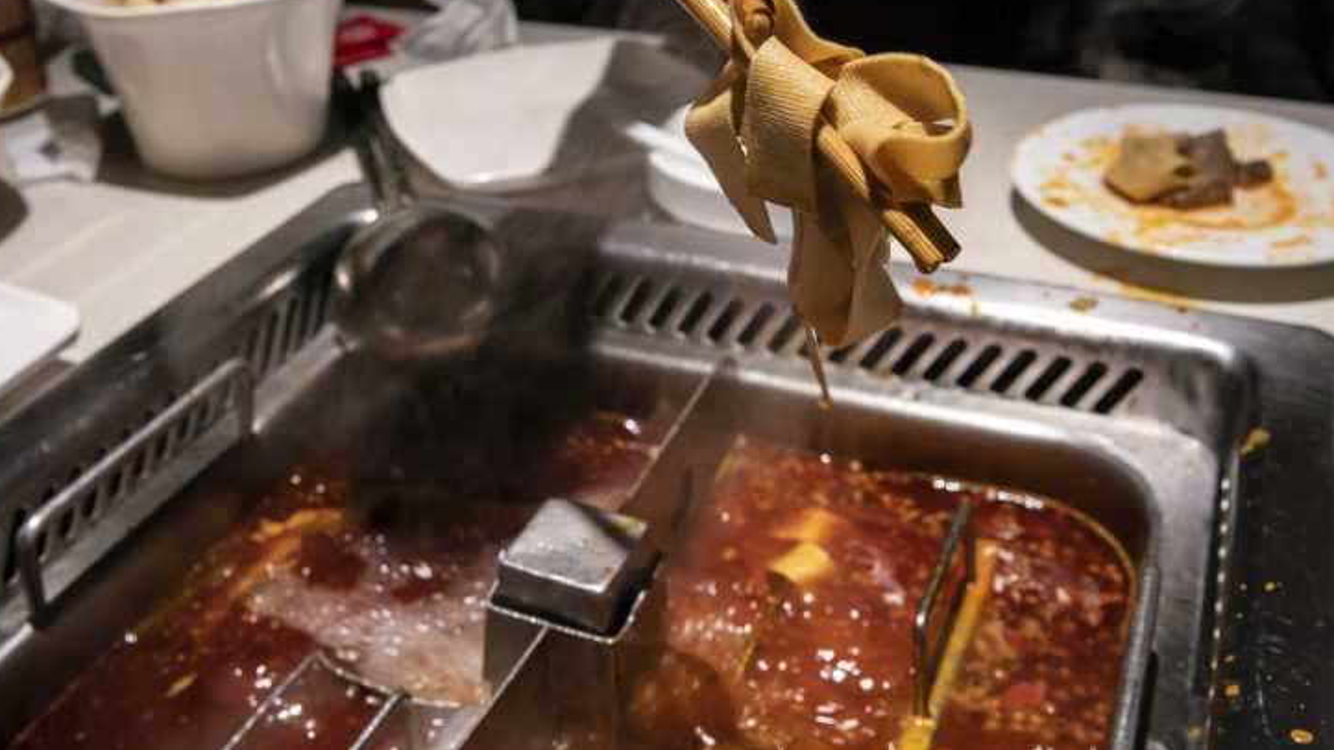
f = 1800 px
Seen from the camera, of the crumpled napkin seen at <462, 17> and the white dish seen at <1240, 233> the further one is the crumpled napkin.
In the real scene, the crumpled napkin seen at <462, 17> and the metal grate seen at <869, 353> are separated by 33.5 centimetres, point to point.
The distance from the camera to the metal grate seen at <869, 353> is 62.4 centimetres.
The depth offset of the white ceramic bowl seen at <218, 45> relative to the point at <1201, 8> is -27.6 centimetres.
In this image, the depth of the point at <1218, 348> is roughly 59.0 centimetres.
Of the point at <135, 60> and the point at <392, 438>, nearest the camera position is the point at <392, 438>.
